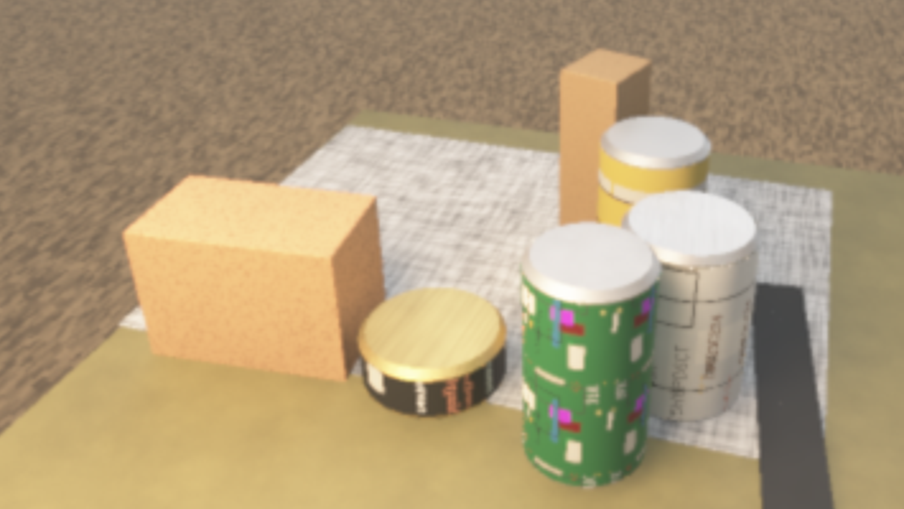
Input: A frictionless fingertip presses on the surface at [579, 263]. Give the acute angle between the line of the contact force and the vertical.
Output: roughly 0 deg
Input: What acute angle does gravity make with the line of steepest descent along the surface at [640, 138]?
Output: roughly 90 deg
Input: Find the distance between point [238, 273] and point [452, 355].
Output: roughly 5 in
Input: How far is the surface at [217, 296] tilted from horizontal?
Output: roughly 90 deg
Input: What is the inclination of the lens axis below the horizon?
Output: roughly 33 deg
